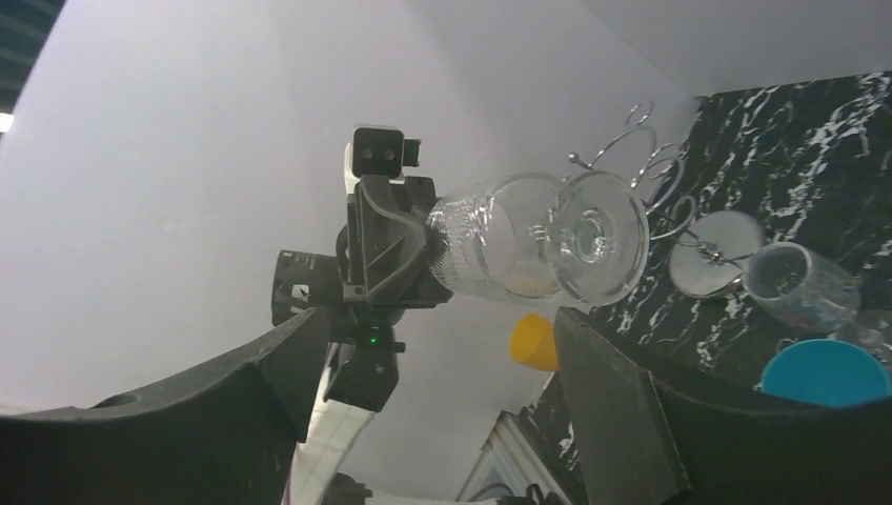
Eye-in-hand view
- fingertip-to-blue cup seen at column 822, row 372 lateral offset: 32.5 centimeters right
- gripper advance to level with the blue cup seen at column 822, row 372: 8.7 centimeters
